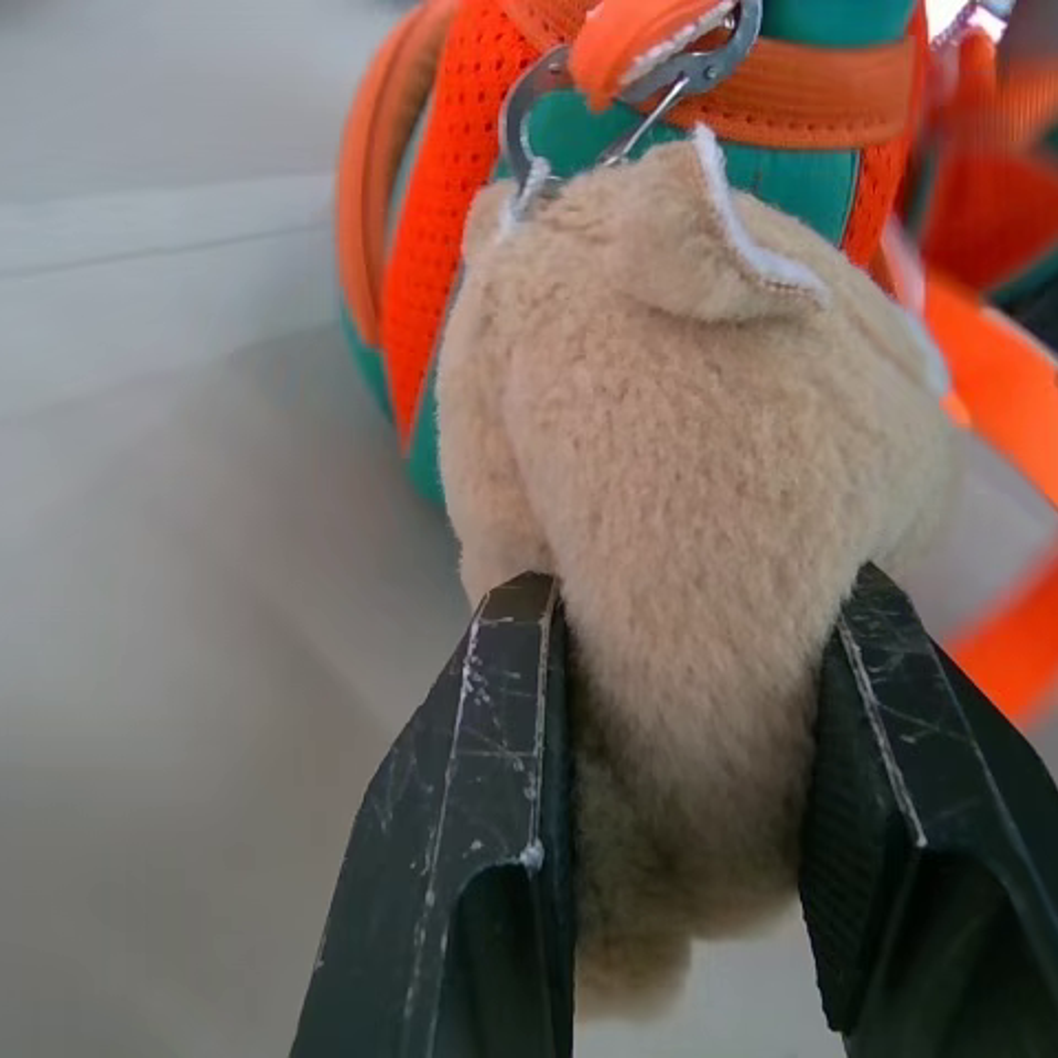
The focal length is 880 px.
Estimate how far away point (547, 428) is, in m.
0.082
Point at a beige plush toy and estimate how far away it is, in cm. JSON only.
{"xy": [686, 532], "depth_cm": 7.5}
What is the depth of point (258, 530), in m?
0.167
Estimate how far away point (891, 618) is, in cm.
7.2
